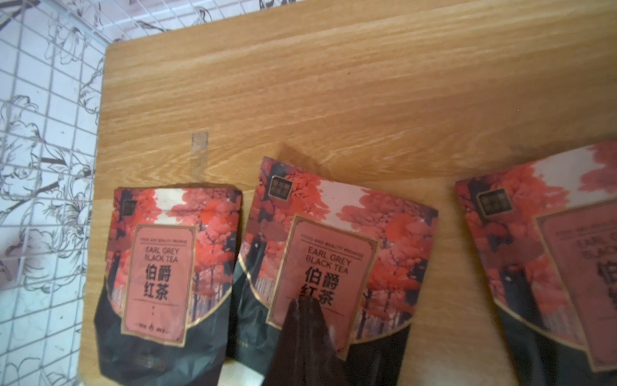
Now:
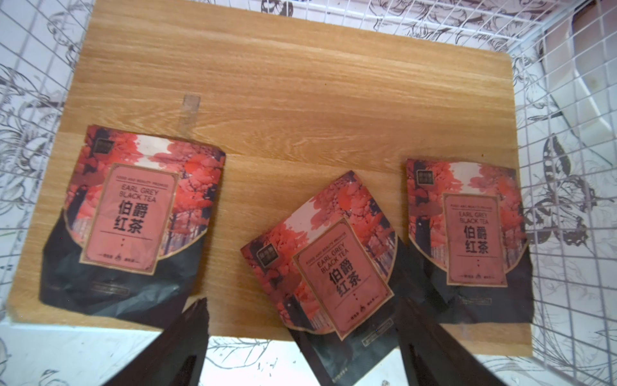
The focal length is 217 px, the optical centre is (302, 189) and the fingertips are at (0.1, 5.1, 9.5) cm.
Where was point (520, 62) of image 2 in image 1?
out of view
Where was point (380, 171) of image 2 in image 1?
[449, 175]
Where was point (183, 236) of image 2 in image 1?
[208, 298]
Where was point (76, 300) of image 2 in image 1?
[123, 373]
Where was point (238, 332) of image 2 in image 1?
out of view
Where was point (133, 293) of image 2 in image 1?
[168, 368]
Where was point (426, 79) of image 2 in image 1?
[506, 16]
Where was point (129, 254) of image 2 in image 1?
[160, 323]
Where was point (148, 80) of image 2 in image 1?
[157, 128]
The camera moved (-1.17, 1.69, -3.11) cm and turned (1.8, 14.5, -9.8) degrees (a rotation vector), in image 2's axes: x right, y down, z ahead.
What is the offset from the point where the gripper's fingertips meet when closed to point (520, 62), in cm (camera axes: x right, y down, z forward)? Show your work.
Match in image 1: out of view, so can't triangulate
Estimated depth ≈ 18.0 cm
Right of the camera ≈ 18.1 cm
Down from the camera ≈ -9.8 cm
Offset = (right, down, depth) - fingertips = (18.1, -9.8, 18.0) - (0.1, 5.1, 9.5) = (18.0, -14.9, 8.5) cm
Is that point where the fingertips would close? no
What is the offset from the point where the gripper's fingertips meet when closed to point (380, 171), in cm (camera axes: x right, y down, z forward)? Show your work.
Match in image 1: (449, 175)
Lens distortion: small
With the camera's turn undone = (449, 175) rotated by (-1.8, -14.5, 9.8) degrees = (379, 201)
Shift in y = 201 - 171 = 30 px
Pixels from centre = 201 - 189 = 12 px
Depth = (focal length · move down - pixels from centre · move ahead) / shift = (217 · 1.69 - 12 · (-3.11)) / 30 = (366.73 - (-37.32)) / 30 = 404.05 / 30 = 13.5 cm
Right of the camera = (x - centre x) · depth / focal length = (380 - 302) · 13.5 / 217 = 4.9 cm
Down from the camera = (y - centre y) · depth / focal length = (171 - 189) · 13.5 / 217 = -1.1 cm
Offset = (right, down, depth) - fingertips = (4.9, -1.1, 13.5) - (0.1, 5.1, 9.5) = (4.8, -6.2, 4.0) cm
Is that point where the fingertips would close? no
